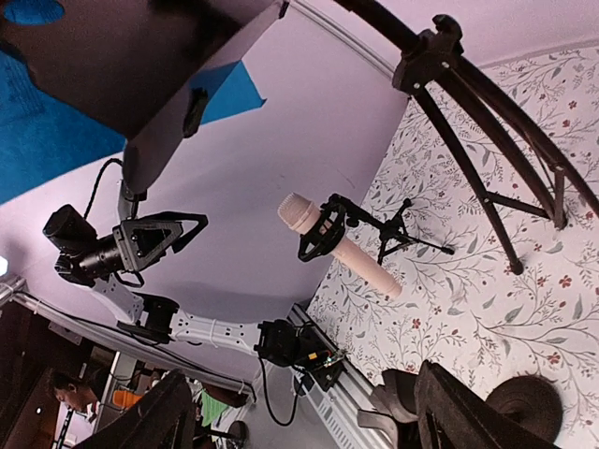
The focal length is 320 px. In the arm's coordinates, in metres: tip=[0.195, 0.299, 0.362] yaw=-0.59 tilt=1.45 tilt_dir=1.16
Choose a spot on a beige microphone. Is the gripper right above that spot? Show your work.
Beige microphone: pixel (300, 214)
Going straight down, the gripper lands at: (569, 414)
Gap right in the image: about -0.127 m
Gap up in the image: about 0.306 m
Image right, in the arm's axes = (cos(yaw), sin(yaw)) = (cos(-0.59), sin(-0.59)) = (0.831, -0.556)
Image up, in the arm's axes = (-sin(yaw), cos(yaw)) = (0.556, 0.831)
Move = gap right * image right + gap up * image up = -0.127 * (0.831, -0.556) + 0.306 * (0.556, 0.831) = (0.065, 0.325) m
Target = tip + move = (0.195, 0.299) + (0.065, 0.325) = (0.260, 0.624) m
Length of the move = sqrt(0.065^2 + 0.325^2) = 0.331 m
Lined up (within 0.02 m)? 0.331 >= 0.02, so no
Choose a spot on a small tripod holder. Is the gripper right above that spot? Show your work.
Small tripod holder: pixel (316, 243)
Going straight down, the gripper lands at: (569, 414)
Gap right in the image: about -0.145 m
Gap up in the image: about 0.289 m
Image right, in the arm's axes = (cos(yaw), sin(yaw)) = (cos(-0.59), sin(-0.59)) = (0.831, -0.556)
Image up, in the arm's axes = (-sin(yaw), cos(yaw)) = (0.556, 0.831)
Move = gap right * image right + gap up * image up = -0.145 * (0.831, -0.556) + 0.289 * (0.556, 0.831) = (0.040, 0.321) m
Target = tip + move = (0.195, 0.299) + (0.040, 0.321) = (0.235, 0.620) m
Length of the move = sqrt(0.040^2 + 0.321^2) = 0.323 m
Lined up (within 0.02 m)? 0.323 >= 0.02, so no
